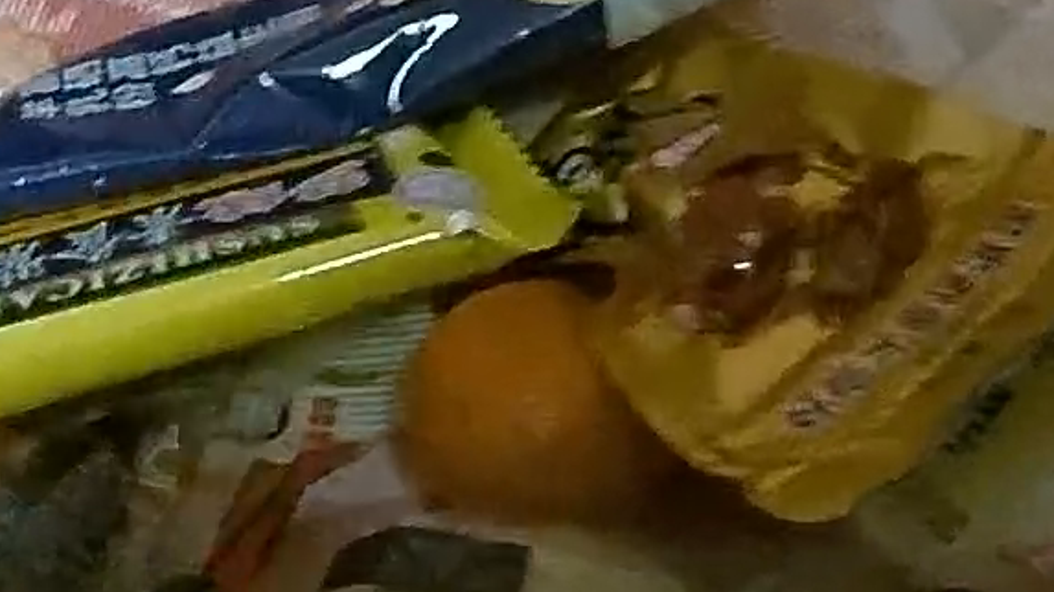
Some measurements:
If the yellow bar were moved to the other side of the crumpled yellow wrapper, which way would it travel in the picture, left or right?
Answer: right
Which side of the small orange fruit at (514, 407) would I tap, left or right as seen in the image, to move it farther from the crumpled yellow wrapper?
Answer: right
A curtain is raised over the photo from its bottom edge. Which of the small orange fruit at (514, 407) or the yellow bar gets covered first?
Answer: the small orange fruit
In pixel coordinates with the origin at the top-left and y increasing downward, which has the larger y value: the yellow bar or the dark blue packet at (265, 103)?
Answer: the yellow bar
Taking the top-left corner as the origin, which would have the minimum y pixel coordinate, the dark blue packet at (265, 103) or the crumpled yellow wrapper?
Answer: the dark blue packet
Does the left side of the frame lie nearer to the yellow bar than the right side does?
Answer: yes
